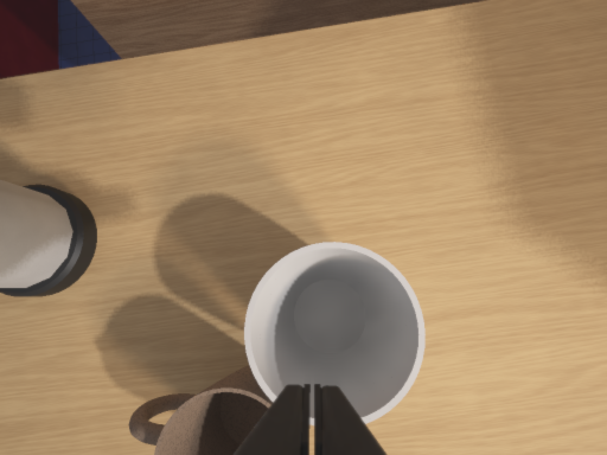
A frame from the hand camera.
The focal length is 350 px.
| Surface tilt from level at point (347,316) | 0° |
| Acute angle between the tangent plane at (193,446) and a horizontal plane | 86° |
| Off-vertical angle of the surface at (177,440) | 3° |
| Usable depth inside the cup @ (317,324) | 10 centimeters |
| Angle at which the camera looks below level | 80° |
